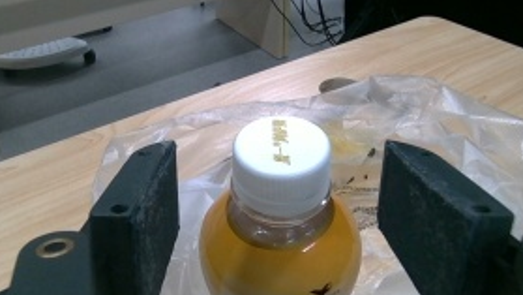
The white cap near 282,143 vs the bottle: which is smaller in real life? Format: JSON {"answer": "white cap"}
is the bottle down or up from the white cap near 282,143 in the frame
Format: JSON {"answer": "down"}
